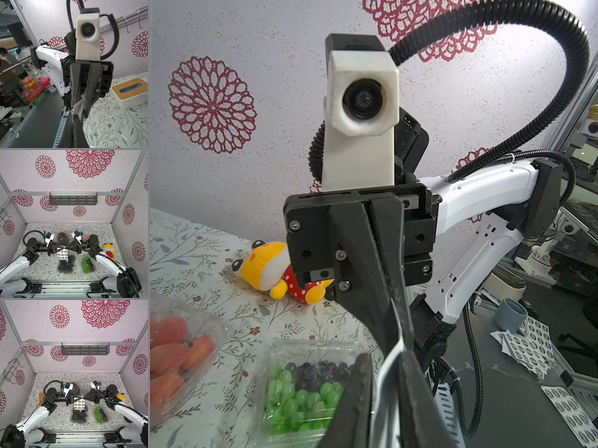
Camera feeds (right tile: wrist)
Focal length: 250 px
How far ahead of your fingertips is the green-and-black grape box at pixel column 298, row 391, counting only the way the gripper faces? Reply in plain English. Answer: The forward offset of the green-and-black grape box at pixel column 298, row 391 from the gripper's fingertips along the tool axis is 15.2 cm.
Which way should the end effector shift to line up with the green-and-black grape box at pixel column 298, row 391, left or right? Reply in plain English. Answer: From the hand's current position, the green-and-black grape box at pixel column 298, row 391 is to the left.
